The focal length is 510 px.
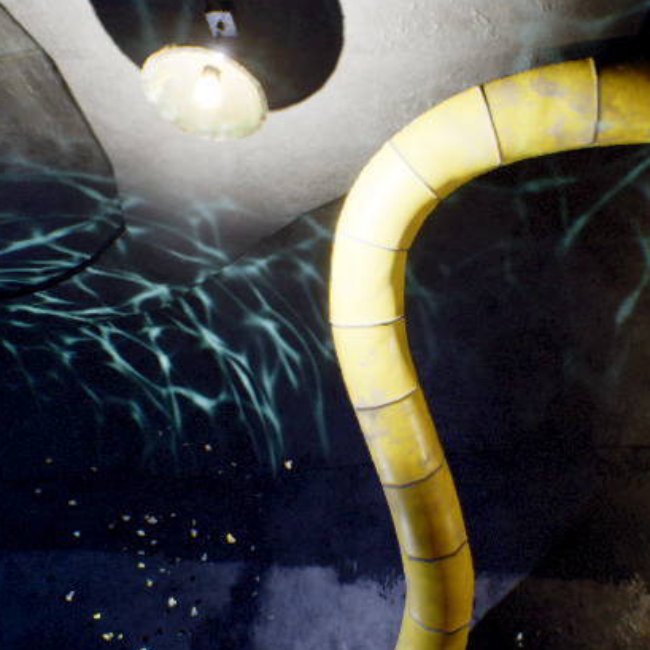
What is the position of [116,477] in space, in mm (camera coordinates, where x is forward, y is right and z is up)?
(7394, -2784, -2073)

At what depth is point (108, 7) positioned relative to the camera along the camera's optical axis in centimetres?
236

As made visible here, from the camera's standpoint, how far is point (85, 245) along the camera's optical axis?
4.57 metres

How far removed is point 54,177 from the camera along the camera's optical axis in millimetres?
3577

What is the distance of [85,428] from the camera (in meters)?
7.57

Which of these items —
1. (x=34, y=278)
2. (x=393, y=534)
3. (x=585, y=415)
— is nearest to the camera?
(x=585, y=415)

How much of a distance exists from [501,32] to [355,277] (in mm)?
1361

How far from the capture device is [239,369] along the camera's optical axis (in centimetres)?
603

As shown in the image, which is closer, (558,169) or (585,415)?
(558,169)

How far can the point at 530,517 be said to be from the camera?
3.73 metres

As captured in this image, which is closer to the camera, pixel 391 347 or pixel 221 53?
pixel 221 53

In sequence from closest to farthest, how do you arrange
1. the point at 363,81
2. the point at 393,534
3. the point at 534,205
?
the point at 363,81, the point at 534,205, the point at 393,534

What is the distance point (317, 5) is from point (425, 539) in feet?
9.24

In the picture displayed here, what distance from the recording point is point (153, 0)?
230 cm

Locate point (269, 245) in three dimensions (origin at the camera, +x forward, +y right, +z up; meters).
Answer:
(4.36, -0.44, 0.67)

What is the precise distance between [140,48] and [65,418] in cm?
634

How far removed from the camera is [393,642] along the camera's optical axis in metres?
4.22

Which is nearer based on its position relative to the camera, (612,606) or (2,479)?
(612,606)

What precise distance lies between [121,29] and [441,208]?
210cm

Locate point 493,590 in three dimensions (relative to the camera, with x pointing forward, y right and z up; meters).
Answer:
(3.71, 1.27, -1.98)

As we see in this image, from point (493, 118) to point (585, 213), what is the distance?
51.3 inches

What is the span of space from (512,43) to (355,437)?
3726mm

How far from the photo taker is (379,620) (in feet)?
14.5
